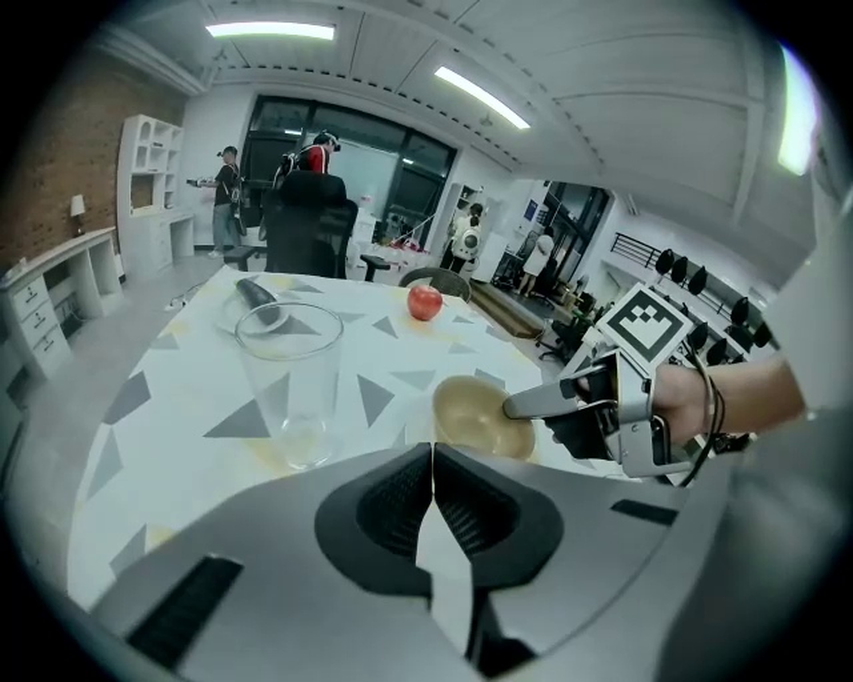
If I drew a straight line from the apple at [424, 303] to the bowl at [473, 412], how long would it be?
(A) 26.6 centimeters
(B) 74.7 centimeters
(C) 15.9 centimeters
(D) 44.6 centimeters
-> (A) 26.6 centimeters
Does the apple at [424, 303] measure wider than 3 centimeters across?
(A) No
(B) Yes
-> (B) Yes
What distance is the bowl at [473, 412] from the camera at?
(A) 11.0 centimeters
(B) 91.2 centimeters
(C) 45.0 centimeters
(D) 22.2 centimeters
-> (D) 22.2 centimeters
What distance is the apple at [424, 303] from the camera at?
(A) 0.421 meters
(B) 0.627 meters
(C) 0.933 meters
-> (A) 0.421 meters
